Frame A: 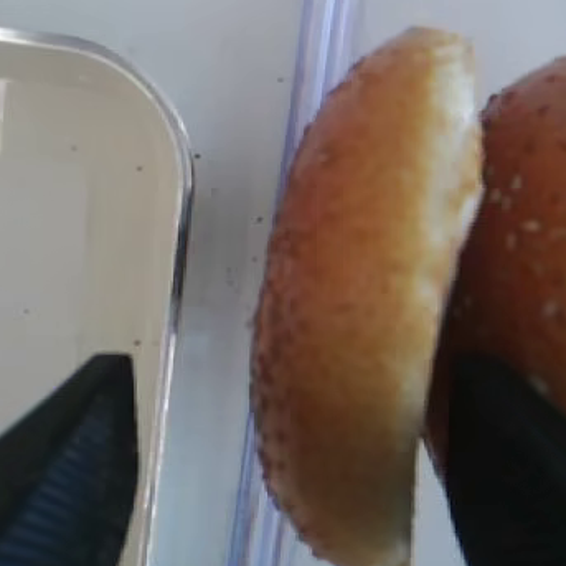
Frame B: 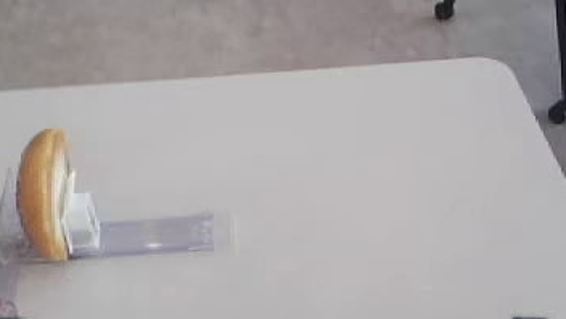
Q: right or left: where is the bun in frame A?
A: right
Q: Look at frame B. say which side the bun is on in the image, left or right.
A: left
